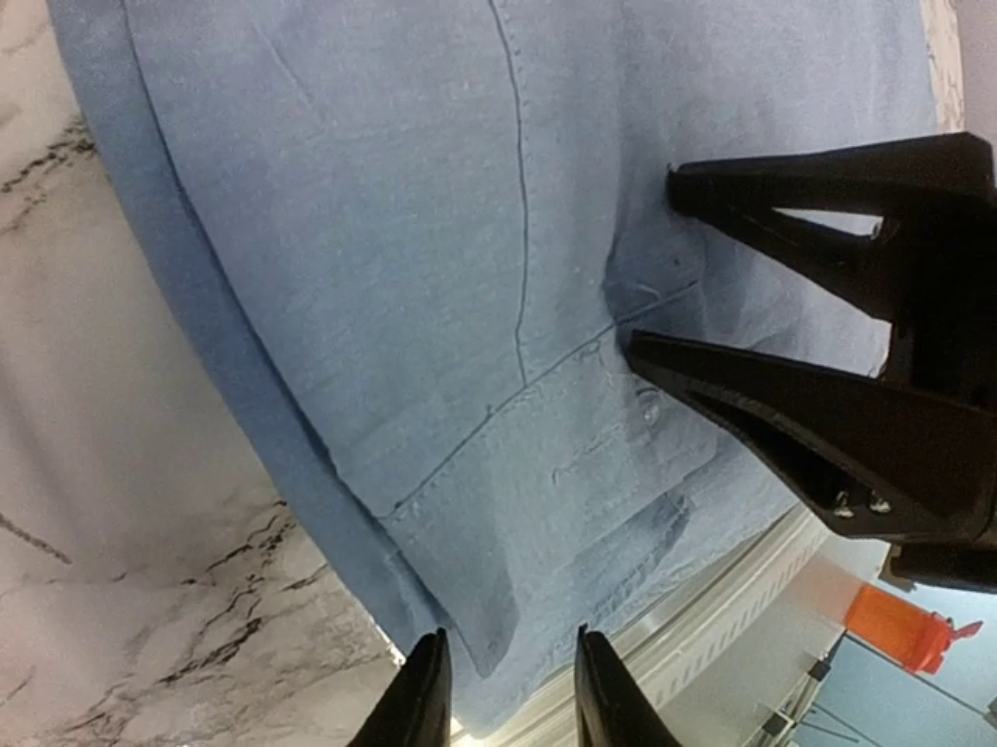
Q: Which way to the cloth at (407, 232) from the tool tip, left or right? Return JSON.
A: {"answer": "left"}
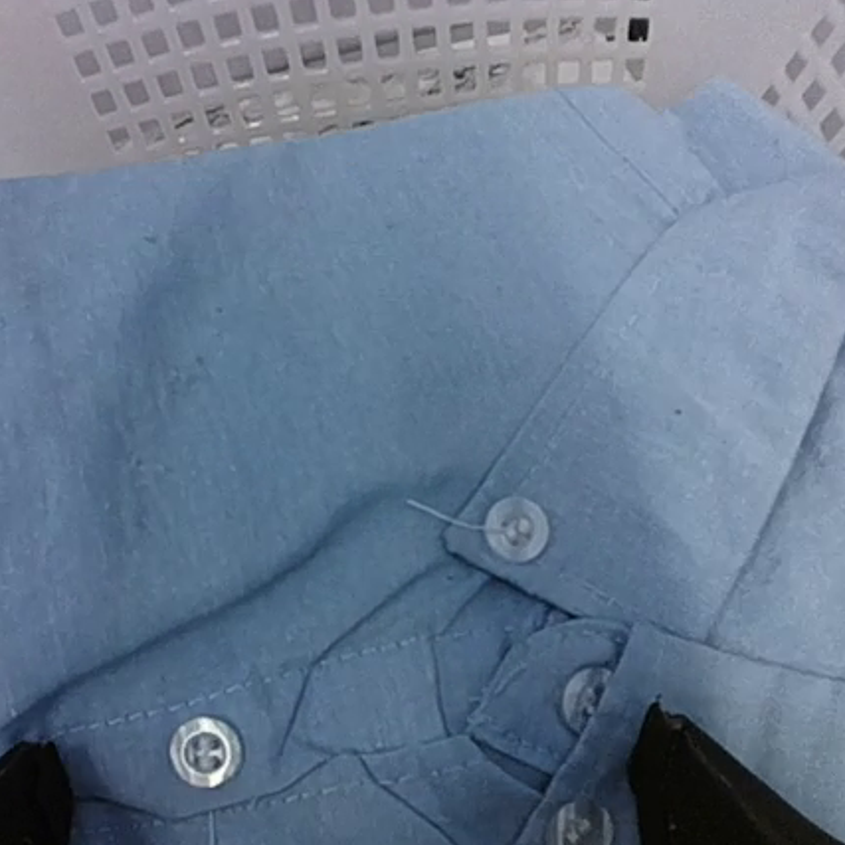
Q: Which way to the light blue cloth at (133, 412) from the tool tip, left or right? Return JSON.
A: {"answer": "left"}
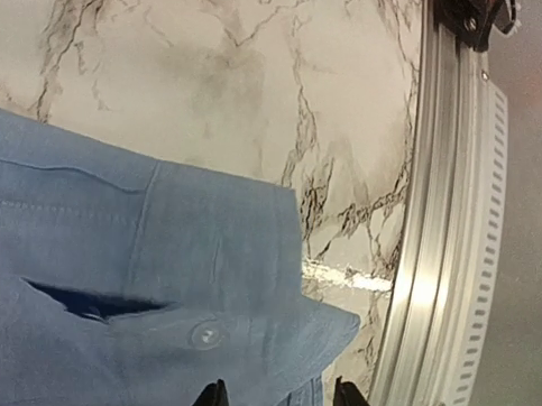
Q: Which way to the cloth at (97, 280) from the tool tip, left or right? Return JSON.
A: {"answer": "left"}
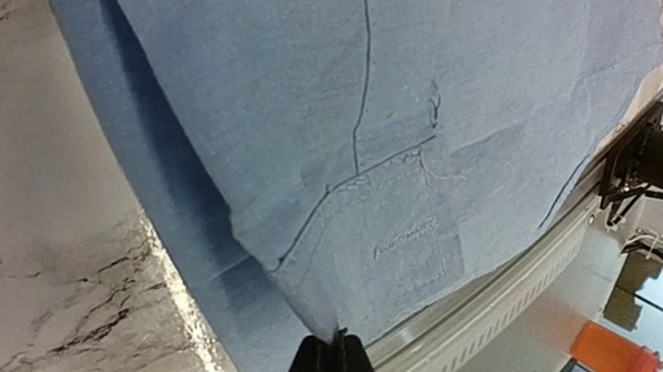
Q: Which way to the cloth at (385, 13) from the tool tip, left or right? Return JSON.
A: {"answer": "right"}
